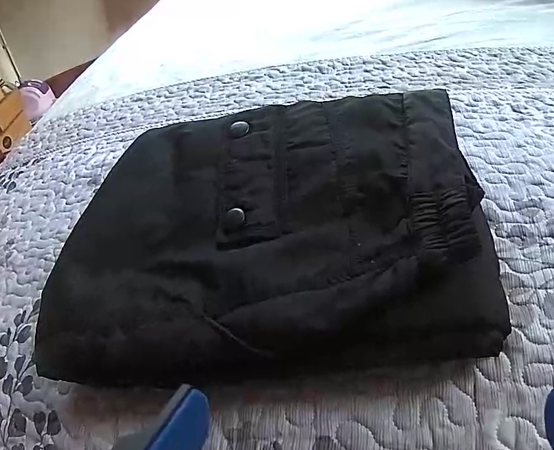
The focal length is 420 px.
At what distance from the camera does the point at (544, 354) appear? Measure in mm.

225 mm.

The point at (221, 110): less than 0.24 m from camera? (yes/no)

No.

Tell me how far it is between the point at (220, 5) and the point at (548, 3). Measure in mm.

862 mm.

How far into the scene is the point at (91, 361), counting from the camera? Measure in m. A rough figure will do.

0.25 m.

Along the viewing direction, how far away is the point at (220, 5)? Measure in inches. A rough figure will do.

44 in.

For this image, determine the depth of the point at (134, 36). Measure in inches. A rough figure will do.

43 in.

